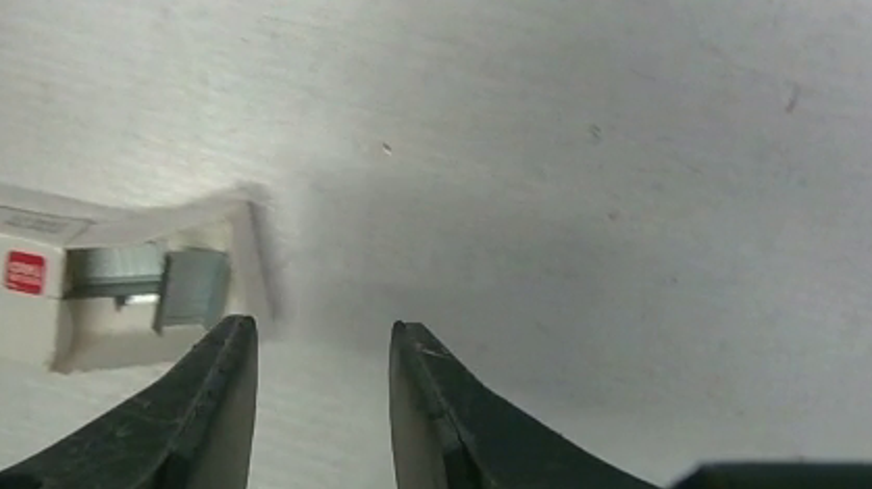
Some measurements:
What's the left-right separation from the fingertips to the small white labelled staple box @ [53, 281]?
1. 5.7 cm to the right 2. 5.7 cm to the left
2
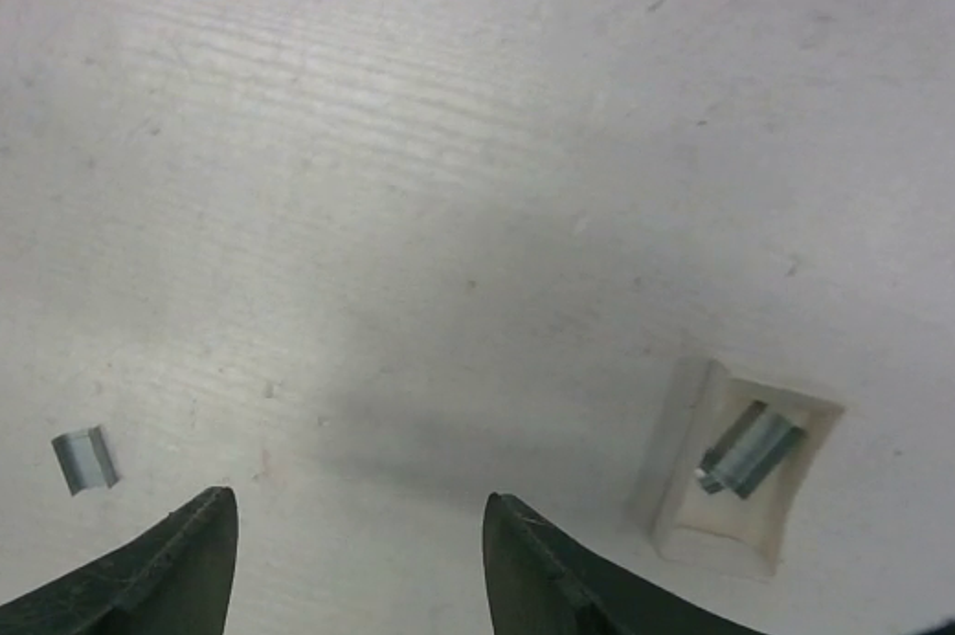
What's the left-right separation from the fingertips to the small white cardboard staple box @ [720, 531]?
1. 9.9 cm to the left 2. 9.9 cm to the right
2
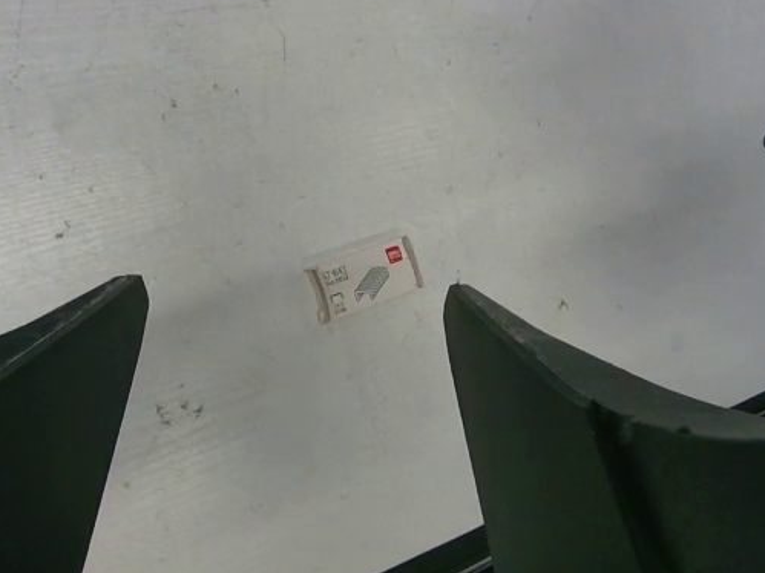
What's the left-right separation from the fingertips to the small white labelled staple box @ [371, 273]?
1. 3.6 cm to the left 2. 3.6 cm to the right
2
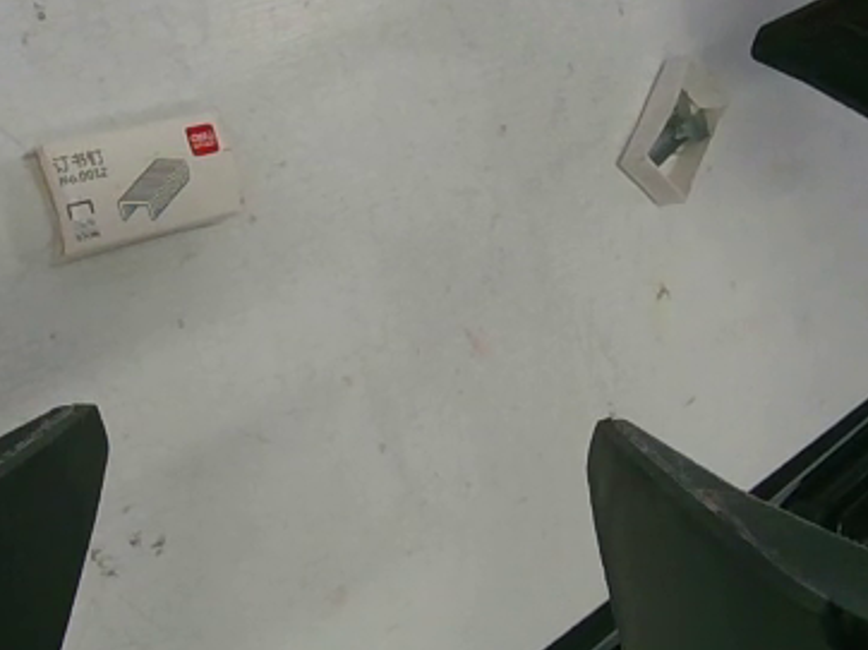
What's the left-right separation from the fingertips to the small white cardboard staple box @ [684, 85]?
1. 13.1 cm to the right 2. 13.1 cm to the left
1
